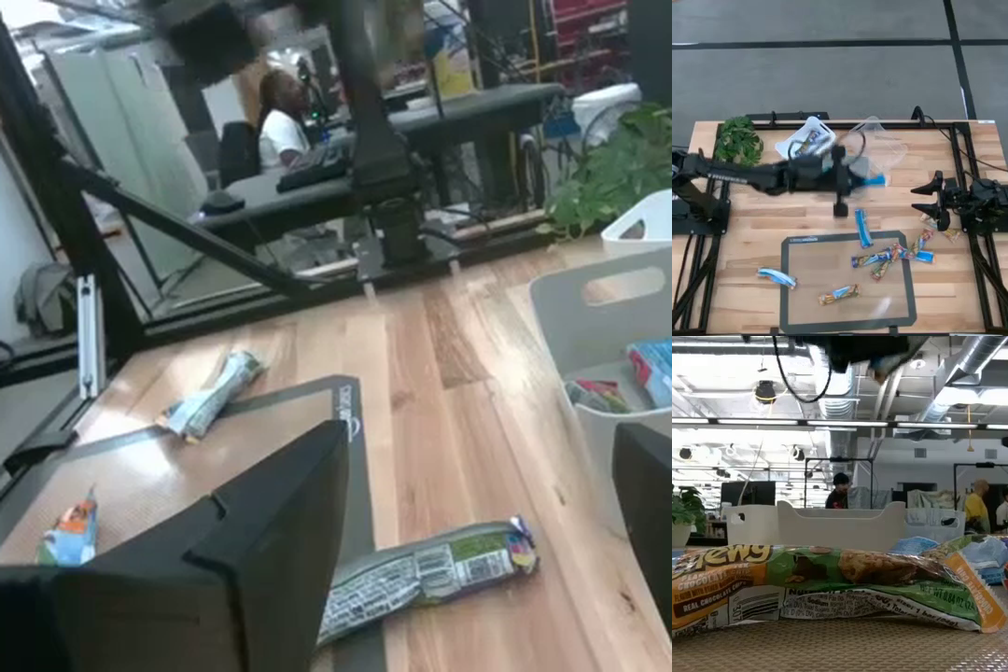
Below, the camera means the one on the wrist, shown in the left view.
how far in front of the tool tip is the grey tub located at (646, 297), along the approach 328 mm
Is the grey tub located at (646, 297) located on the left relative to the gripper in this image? no
